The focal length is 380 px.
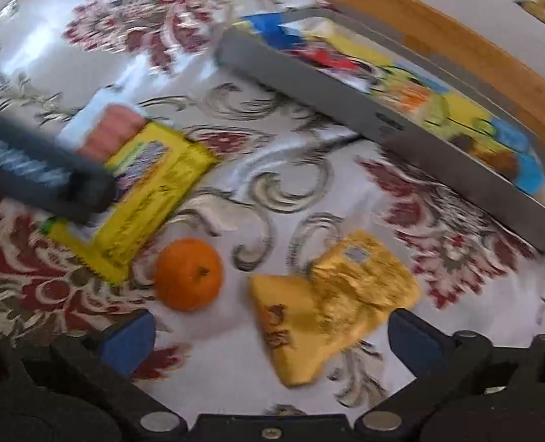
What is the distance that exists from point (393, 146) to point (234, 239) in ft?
0.528

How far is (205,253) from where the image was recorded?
0.645ft

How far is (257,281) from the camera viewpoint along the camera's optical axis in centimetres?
20.9

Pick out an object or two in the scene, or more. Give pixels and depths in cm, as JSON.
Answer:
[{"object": "crumpled gold packet", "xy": [333, 301], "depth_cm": 20.4}, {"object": "grey tray", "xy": [398, 131], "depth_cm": 28.7}]

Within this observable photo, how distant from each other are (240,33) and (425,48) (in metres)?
0.296

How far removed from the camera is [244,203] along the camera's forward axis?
0.233 m

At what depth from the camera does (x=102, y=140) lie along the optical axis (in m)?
0.234

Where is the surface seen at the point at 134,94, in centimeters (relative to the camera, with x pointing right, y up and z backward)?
(-11.7, 10.8, -29.5)

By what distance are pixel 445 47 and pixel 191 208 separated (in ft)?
1.423

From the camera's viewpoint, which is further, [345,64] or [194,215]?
[345,64]

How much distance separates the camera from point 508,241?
0.255m

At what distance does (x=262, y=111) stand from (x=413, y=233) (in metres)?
0.168

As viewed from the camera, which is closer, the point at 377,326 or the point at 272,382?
the point at 272,382

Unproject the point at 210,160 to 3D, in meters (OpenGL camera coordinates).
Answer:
(-0.041, 0.040, -0.246)

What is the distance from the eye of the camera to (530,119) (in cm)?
42.8

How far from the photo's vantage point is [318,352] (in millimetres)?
185

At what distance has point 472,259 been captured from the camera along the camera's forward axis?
0.787ft

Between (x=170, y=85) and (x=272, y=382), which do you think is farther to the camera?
(x=170, y=85)
